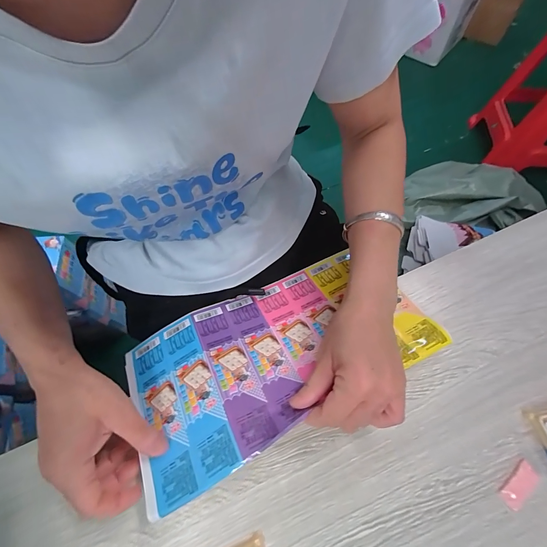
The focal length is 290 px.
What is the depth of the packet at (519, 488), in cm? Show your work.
Edges: (532, 467), (506, 504)
Actual size ≈ 4.4 cm
Size in the image = √((532 - 506)² + (504 - 467)²) = 45 px
Distance = focal length × actual size / size in the image = 290 × 4.4 / 45 = 28.4 cm
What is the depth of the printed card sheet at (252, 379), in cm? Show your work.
Edges: (146, 517), (447, 334)
Actual size ≈ 39.4 cm
Size in the image = √((447 - 146)² + (517 - 334)²) = 352 px
Distance = focal length × actual size / size in the image = 290 × 39.4 / 352 = 32.5 cm
